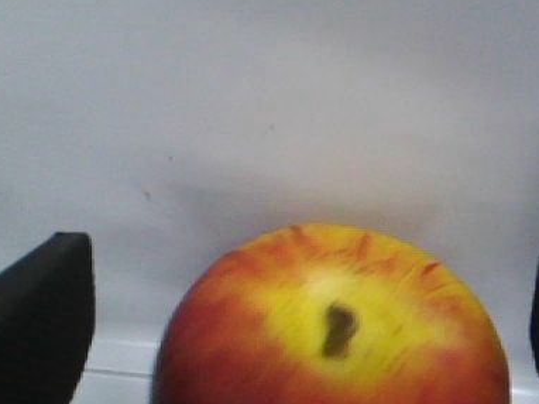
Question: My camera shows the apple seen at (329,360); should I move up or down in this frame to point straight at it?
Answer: Down

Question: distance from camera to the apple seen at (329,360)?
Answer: Approx. 0.124 m

